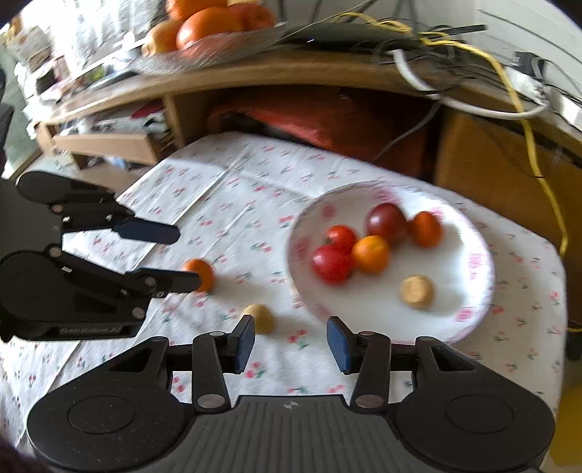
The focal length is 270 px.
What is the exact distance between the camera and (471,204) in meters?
0.261

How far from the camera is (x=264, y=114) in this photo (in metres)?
0.366

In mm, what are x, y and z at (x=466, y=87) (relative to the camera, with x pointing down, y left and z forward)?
(-169, -173, 187)

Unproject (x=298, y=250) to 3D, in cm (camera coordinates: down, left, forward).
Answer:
(-0.5, -0.5, 22.6)

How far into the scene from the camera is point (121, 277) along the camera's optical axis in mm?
130

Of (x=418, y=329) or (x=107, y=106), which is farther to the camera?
(x=107, y=106)

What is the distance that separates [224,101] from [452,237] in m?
0.412

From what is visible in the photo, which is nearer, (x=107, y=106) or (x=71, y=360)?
(x=71, y=360)

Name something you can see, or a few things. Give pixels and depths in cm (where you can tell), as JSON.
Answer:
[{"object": "small orange fruit", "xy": [200, 273]}, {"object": "tan round fruit", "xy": [260, 317]}, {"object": "white floral plate", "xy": [477, 291], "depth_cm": 18.3}]

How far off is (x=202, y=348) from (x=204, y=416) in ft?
0.125

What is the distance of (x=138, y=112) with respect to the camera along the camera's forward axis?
406 mm

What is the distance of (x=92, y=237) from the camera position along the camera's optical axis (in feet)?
0.929

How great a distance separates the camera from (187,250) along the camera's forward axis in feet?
0.872

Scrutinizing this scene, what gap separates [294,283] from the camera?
0.650ft

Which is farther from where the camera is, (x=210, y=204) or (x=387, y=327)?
(x=210, y=204)

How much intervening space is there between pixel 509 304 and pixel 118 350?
1.197ft

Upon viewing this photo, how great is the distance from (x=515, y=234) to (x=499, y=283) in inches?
3.07

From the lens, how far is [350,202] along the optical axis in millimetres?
264
